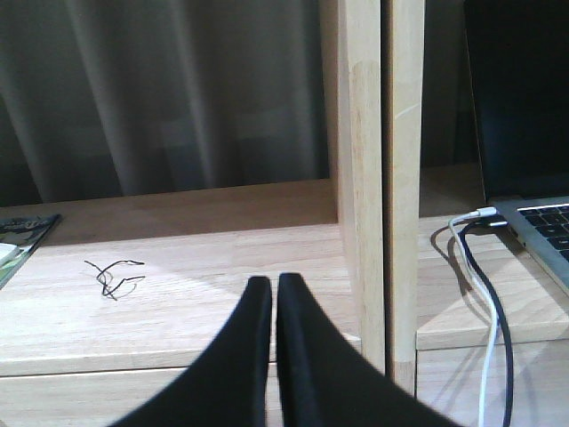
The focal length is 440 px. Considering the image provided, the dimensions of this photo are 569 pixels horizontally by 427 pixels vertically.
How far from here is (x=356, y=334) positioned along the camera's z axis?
337mm

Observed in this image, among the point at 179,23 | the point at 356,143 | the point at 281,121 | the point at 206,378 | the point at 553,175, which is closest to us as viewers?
the point at 206,378

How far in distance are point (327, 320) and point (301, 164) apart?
59.7cm

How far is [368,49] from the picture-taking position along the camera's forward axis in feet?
0.798

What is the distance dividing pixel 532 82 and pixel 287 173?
0.343 metres

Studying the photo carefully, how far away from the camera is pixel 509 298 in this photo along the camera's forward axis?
358mm

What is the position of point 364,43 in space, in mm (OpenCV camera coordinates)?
(50, -83, 242)

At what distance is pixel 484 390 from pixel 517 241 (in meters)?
0.148

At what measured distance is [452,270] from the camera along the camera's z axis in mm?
396

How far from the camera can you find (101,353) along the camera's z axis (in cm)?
35.5

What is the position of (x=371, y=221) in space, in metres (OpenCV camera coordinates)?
(0.063, 0.018, 0.286)

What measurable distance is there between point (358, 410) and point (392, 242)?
9.65 inches

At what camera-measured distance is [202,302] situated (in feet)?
1.297

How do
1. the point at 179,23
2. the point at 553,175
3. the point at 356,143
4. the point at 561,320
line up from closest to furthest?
the point at 356,143 < the point at 561,320 < the point at 553,175 < the point at 179,23

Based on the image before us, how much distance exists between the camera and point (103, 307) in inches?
15.97

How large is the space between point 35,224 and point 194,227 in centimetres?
21.7

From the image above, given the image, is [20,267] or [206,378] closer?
[206,378]

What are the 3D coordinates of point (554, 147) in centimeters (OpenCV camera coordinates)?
(29.9, -5.1, 47.3)

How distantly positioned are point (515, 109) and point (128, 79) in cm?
49.5

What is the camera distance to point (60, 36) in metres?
0.609

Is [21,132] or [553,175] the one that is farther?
[21,132]

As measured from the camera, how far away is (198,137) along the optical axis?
2.183 ft
